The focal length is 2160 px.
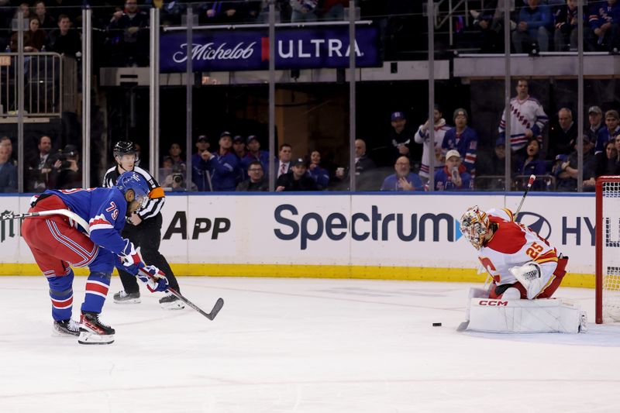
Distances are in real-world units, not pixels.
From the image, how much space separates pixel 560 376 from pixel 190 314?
5.11m

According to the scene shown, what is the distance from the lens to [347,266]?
19641 millimetres

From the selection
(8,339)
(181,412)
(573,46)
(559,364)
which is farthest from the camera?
(573,46)

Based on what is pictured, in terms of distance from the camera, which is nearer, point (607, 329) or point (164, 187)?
point (607, 329)

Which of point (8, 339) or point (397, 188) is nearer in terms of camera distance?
point (8, 339)

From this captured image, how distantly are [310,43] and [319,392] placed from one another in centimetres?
1158

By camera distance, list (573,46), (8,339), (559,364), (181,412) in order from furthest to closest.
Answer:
(573,46) > (8,339) > (559,364) > (181,412)

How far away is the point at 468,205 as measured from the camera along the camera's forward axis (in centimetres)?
1895

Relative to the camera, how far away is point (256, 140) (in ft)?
66.7

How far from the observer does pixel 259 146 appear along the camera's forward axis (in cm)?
2030

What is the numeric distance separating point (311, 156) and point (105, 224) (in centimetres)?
898

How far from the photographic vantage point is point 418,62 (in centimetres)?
1962

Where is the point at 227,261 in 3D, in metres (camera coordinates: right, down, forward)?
(-0.76, 0.51, 19.97)

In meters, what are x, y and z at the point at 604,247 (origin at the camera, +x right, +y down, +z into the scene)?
(1.98, 0.28, 14.55)

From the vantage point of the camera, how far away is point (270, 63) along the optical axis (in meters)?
20.3

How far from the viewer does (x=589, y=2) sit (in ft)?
60.6

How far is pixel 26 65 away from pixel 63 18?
558mm

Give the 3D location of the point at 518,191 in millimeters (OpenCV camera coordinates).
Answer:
(1795, -127, 18656)

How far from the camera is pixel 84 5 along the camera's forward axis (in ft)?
78.4

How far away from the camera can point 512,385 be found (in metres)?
9.08

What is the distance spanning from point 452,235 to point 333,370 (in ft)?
30.2

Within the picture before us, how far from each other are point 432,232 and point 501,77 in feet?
4.91
